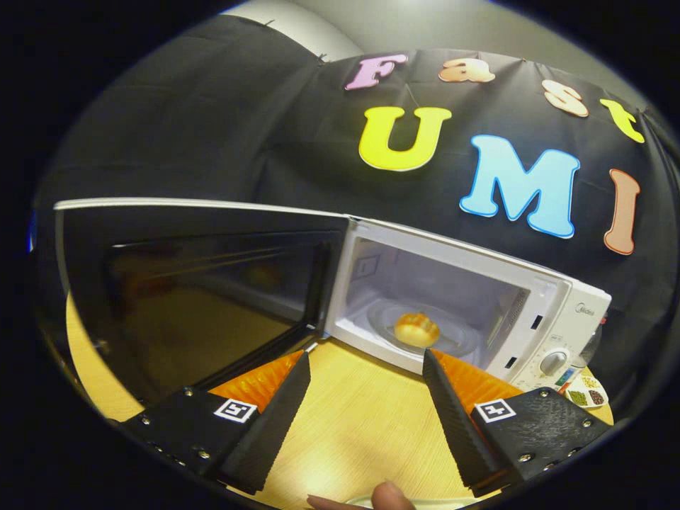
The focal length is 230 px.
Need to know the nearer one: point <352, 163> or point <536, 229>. point <536, 229>
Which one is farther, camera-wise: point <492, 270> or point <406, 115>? point <406, 115>
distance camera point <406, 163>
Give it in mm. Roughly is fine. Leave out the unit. 646
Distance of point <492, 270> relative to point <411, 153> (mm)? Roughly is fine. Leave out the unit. 568
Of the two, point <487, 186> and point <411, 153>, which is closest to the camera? point <487, 186>
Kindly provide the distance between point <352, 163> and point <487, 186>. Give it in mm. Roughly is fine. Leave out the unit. 451
